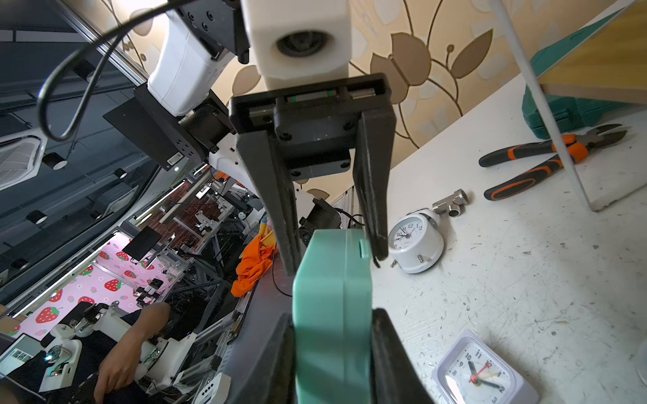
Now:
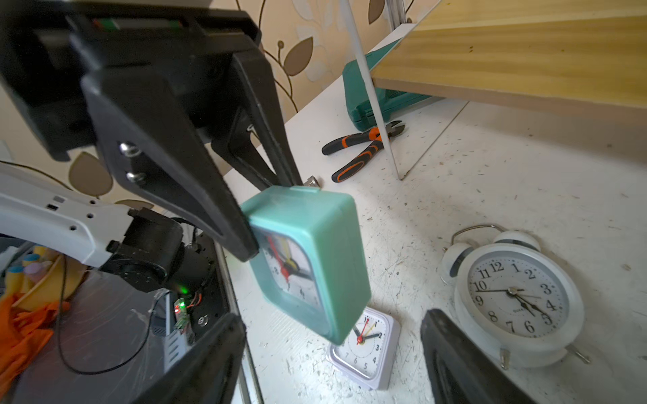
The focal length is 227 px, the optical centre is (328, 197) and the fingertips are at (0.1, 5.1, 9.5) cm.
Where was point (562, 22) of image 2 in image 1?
out of view
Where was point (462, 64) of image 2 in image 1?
out of view
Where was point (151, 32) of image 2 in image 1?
[311, 102]
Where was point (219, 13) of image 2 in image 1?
[356, 80]
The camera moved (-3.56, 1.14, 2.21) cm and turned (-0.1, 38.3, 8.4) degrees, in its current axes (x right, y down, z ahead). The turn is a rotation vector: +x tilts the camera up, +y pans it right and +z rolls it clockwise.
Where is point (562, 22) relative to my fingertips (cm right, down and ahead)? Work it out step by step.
Match in image 1: out of view, so can't triangulate
Depth ≈ 15.7 cm
Right of the camera ≈ 16.2 cm
Down from the camera ≈ -11.4 cm
From the fingertips = (right, down, depth) − fingertips = (16.2, -11.4, 15.7) − (0.1, 5.1, 9.5) = (16.1, -16.5, 6.2) cm
Would closing now pinch that exact spot? no
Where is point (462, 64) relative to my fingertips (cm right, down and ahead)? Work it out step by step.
Match in image 1: out of view, so can't triangulate
Depth ≈ 18.0 cm
Right of the camera ≈ 10.6 cm
Down from the camera ≈ -9.9 cm
From the fingertips = (right, down, depth) − fingertips = (10.6, -9.9, 18.0) − (0.1, 5.1, 9.5) = (10.5, -15.0, 8.5) cm
Would closing now pinch that exact spot? no
